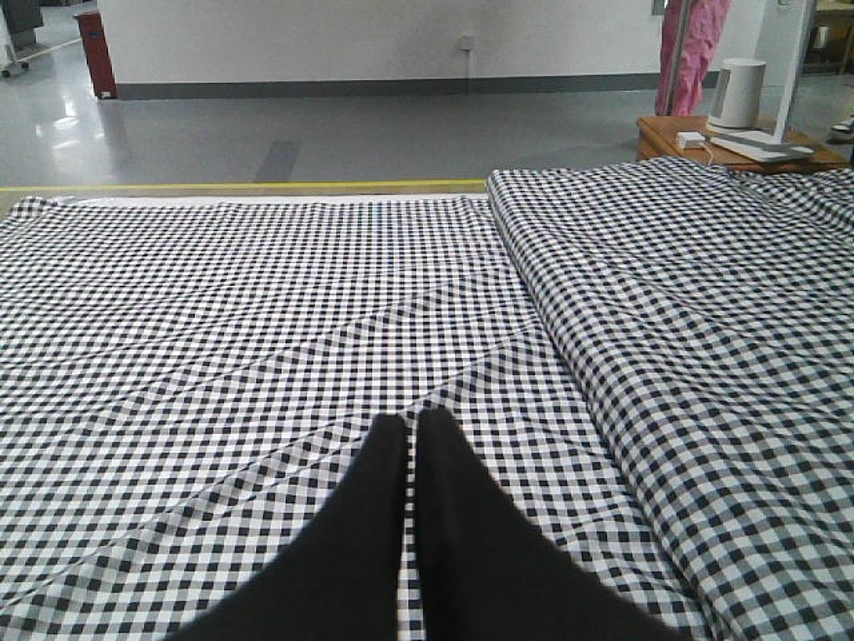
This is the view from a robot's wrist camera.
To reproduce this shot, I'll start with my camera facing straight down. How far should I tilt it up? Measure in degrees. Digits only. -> 59
